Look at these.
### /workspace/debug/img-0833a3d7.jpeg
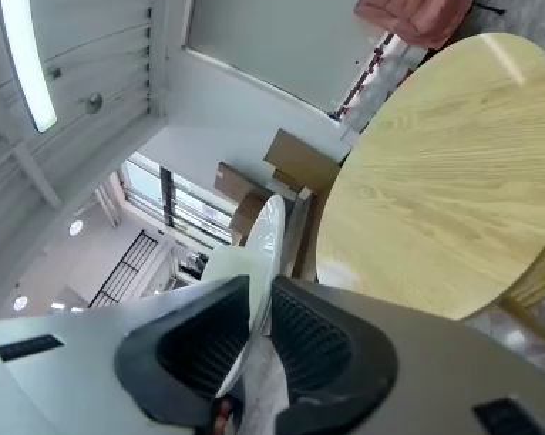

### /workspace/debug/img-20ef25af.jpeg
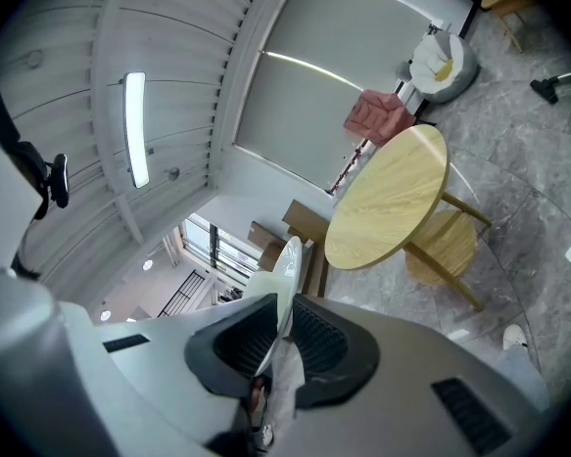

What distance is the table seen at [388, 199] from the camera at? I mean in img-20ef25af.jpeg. About 0.35 metres.
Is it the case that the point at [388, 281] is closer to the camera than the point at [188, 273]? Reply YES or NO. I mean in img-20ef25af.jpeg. YES
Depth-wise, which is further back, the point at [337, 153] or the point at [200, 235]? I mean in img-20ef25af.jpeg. The point at [200, 235] is the farther one.
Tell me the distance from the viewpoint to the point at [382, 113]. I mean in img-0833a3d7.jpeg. Approximately 0.52 metres.
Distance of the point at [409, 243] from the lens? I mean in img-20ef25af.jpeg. It's roughly 0.38 metres from the lens.
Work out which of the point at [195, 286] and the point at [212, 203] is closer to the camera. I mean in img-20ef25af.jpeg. The nearer one is the point at [212, 203].
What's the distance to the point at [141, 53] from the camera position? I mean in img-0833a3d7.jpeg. Depth: 1.81 metres.
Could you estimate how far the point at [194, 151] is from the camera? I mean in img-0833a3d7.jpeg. Around 3.25 metres.
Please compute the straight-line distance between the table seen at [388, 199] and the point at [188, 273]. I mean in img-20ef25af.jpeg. About 8.85 metres, straight-line.
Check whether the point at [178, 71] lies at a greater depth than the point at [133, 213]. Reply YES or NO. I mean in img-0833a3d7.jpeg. NO
